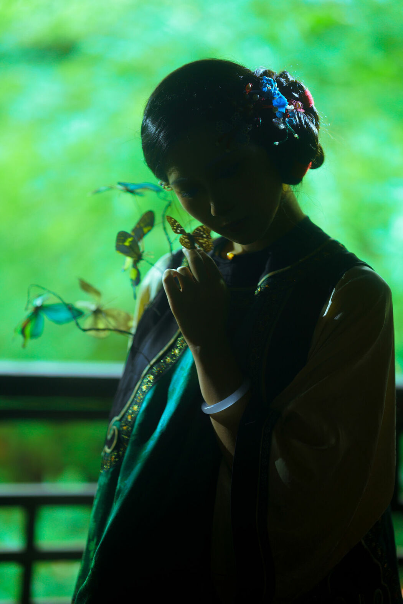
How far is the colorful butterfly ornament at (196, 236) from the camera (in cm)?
189.0
